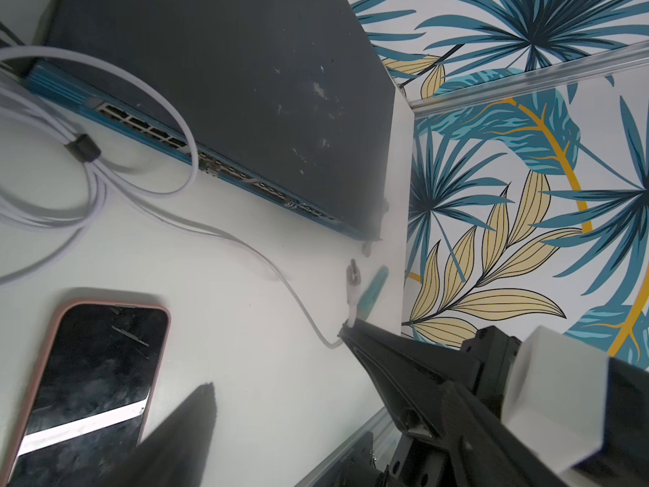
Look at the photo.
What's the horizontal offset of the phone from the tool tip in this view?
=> To line the gripper up with the phone, it needs to move 16.4 cm to the left.
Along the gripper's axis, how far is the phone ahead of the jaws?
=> The forward distance from the fingertips along the gripper's axis to the phone is 7.1 cm.
